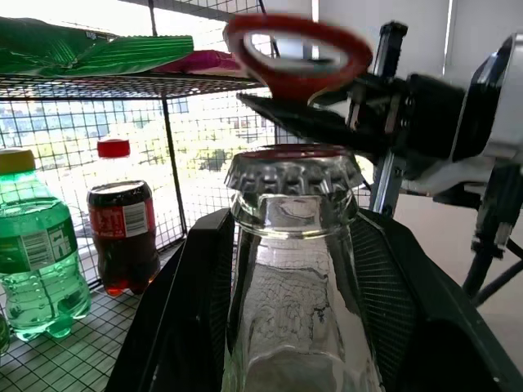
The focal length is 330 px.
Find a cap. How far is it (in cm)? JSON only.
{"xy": [282, 169], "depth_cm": 7.3}
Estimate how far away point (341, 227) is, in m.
0.078
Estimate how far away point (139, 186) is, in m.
0.324
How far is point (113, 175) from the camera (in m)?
0.317
